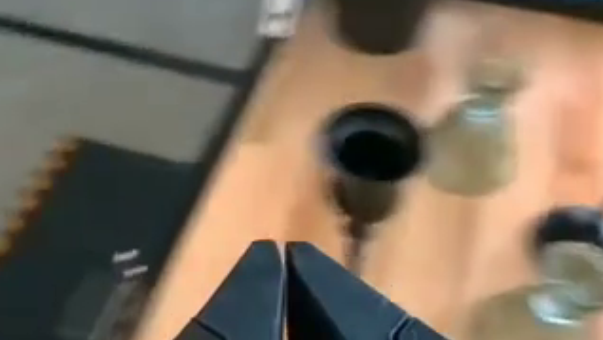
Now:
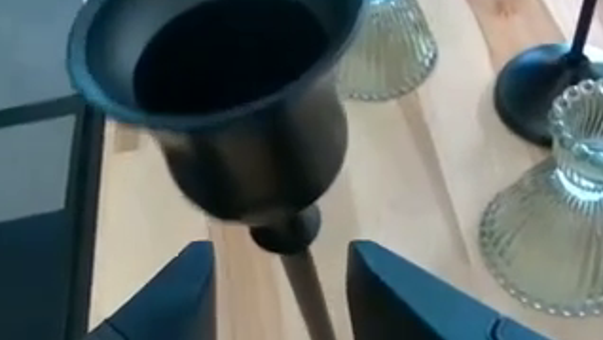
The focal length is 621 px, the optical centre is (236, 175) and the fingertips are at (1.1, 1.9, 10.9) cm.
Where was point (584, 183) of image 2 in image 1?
[549, 308]
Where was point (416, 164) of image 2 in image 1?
[453, 246]
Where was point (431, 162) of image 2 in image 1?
[464, 250]
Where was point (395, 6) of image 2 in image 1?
[492, 132]
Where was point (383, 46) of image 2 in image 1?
[470, 156]
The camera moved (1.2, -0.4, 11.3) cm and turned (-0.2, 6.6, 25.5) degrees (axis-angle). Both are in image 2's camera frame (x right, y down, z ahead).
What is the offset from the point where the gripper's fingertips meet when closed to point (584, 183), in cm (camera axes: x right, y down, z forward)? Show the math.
In image 1: (549, 308)
Lens distortion: small
Without the rotation = (549, 308) rotated by (0.2, -6.6, -25.5) degrees = (490, 174)
Parallax in x = 490 − 584 = -94 px
Pixels from centre = 490 − 236 = 254 px
Depth = (focal length × move right − pixels from centre × move ahead) / parallax = (621 × 1.2 − 254 × 11.3) / (-94) = (745.2 − 2870.2) / (-94) = -2125 / (-94) = 22.6 cm
Right of the camera = (x − centre x) × depth / focal length = (584 − 236) × 22.6 / 621 = 12.7 cm
Down from the camera = (y − centre y) × depth / focal length = (183 − 175) × 22.6 / 621 = 0.3 cm
From the fingertips = (right, down, depth) − fingertips = (12.7, 0.3, 22.6) − (1.1, 1.9, 10.9) = (11.6, -1.6, 11.7) cm
Between the fingers? no
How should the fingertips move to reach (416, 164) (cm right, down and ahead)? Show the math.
In image 1: (453, 246)
Lens distortion: small
Without the rotation = (453, 246) rotated by (0.2, -6.6, -25.5) degrees = (386, 160)
Parallax in x = 386 − 416 = -30 px
Pixels from centre = 386 − 236 = 150 px
Depth = (focal length × move right − pixels from centre × move ahead) / parallax = (621 × 1.2 − 150 × 11.3) / (-30) = (745.2 − 1695) / (-30) = -949.8 / (-30) = 31.7 cm
Right of the camera = (x − centre x) × depth / focal length = (416 − 236) × 31.7 / 621 = 9.2 cm
Down from the camera = (y − centre y) × depth / focal length = (164 − 175) × 31.7 / 621 = -0.6 cm
From the fingertips = (right, down, depth) − fingertips = (9.2, -0.6, 31.7) − (1.1, 1.9, 10.9) = (8.1, -2.5, 20.8) cm
Between the fingers? no
